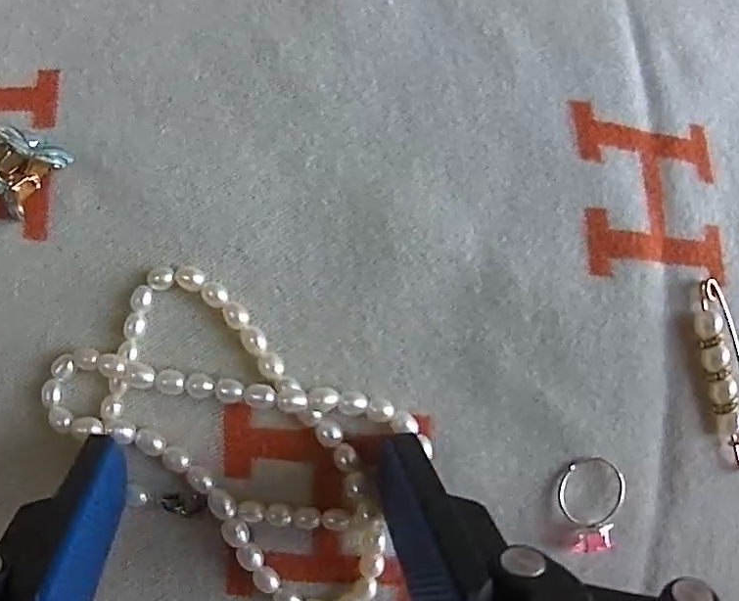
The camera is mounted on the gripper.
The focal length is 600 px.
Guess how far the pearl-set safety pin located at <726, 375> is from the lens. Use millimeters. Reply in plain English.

From the lens, the pearl-set safety pin located at <726, 375> is about 137 mm away.

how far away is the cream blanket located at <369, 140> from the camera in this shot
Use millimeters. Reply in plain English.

Measured from the camera, the cream blanket located at <369, 140> is 134 mm away.

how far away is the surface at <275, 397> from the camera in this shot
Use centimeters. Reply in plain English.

The surface at <275, 397> has a depth from the camera of 12.6 cm.

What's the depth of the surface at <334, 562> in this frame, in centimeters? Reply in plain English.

In this image, the depth of the surface at <334, 562> is roughly 12.6 cm.

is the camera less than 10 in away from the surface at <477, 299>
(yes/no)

Yes.

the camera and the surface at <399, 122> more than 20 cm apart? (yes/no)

No.

